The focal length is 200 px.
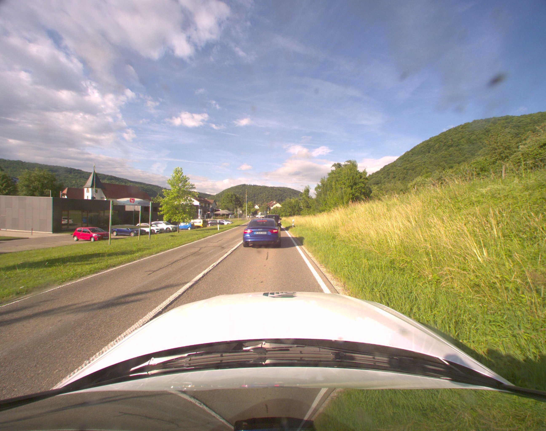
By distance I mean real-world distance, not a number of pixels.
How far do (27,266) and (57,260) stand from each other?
4.10 ft

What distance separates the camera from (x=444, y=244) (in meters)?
4.83

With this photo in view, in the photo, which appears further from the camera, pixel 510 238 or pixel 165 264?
pixel 165 264

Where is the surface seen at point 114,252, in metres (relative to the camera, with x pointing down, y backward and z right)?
(1.93, -10.31, -8.21)

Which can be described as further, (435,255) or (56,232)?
(56,232)

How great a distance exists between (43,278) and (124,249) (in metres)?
5.18

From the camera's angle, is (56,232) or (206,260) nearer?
(206,260)

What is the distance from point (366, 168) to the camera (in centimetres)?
3304

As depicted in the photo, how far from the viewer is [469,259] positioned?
402cm

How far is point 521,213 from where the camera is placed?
17.2 ft

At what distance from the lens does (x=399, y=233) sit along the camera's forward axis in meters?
6.13

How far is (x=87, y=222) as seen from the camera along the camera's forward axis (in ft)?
109

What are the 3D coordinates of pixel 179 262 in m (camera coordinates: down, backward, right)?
(1.55, -6.65, -3.15)

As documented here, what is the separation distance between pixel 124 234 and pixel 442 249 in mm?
32787

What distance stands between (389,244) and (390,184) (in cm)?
6128

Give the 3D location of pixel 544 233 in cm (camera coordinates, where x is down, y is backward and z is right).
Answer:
(39, -419, 549)

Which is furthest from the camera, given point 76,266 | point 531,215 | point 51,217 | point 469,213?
point 51,217

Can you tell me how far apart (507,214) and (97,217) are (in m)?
46.8

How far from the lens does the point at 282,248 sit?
30.5 ft

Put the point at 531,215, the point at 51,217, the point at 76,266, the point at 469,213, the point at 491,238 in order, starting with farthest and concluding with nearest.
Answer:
the point at 51,217
the point at 76,266
the point at 469,213
the point at 531,215
the point at 491,238

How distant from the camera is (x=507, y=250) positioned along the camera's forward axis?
12.4ft

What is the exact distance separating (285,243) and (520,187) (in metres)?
8.80

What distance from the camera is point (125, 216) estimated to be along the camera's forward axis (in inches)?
1546
